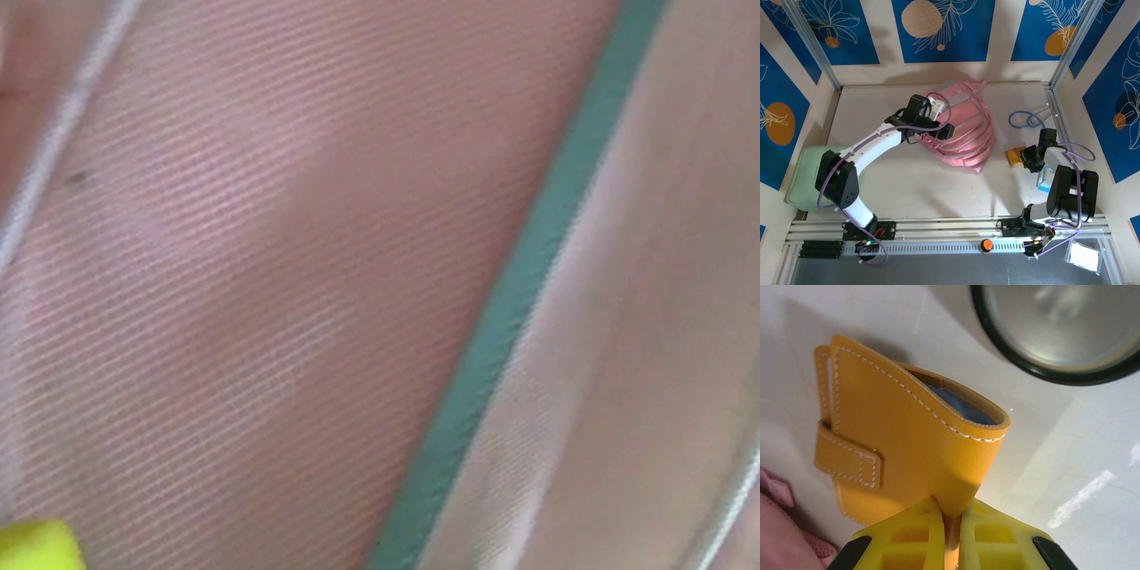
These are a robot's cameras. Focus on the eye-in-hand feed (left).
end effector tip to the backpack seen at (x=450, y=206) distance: 0.088 m.
